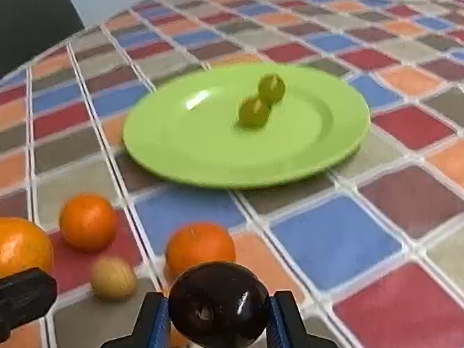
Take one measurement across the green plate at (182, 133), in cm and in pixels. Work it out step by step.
Real size: about 21.3 cm
Edges: (123, 132), (369, 119)
Size in pixels = sqrt((369 - 123)^2 + (132 - 119)^2) = 246 px
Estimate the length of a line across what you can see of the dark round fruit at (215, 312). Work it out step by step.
Real size: about 2.4 cm
Edges: (201, 344), (238, 265)
Size in pixels = sqrt((238 - 201)^2 + (344 - 265)^2) = 87 px
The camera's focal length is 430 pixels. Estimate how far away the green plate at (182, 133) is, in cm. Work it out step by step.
Distance from the camera = focal length * real size / size in pixels = 430 * 21.3 / 246 = 37.2 cm
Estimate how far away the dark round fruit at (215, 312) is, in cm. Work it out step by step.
Distance from the camera = focal length * real size / size in pixels = 430 * 2.4 / 87 = 11.9 cm
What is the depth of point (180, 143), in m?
0.371
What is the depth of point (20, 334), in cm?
22.9
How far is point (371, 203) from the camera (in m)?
0.289
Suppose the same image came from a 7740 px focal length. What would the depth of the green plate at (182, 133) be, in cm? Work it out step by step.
Distance from the camera = focal length * real size / size in pixels = 7740 * 21.3 / 246 = 670.2 cm
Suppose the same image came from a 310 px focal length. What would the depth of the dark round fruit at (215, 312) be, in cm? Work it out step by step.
Distance from the camera = focal length * real size / size in pixels = 310 * 2.4 / 87 = 8.6 cm
